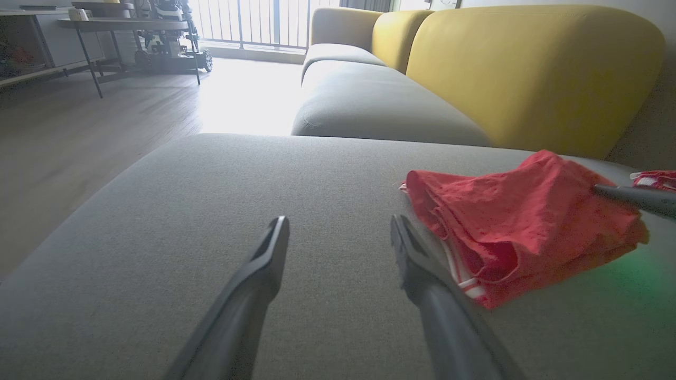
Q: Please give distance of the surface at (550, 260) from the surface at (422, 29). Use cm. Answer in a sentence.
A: Going straight from the surface at (550, 260) to the surface at (422, 29) covers 152.6 cm.
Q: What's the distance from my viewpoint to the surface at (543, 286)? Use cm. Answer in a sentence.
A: The camera sees the surface at (543, 286) at a depth of 23.8 cm.
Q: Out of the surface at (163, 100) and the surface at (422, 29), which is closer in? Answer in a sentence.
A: Checking the surface at (163, 100) against the surface at (422, 29), the one with less depth is the surface at (422, 29).
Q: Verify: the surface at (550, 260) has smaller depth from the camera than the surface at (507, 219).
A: Yep
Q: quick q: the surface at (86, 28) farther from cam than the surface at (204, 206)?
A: Yep
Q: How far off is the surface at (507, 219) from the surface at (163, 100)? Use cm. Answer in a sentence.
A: The actual distance between the surface at (163, 100) and the surface at (507, 219) is close to 218.0 cm.
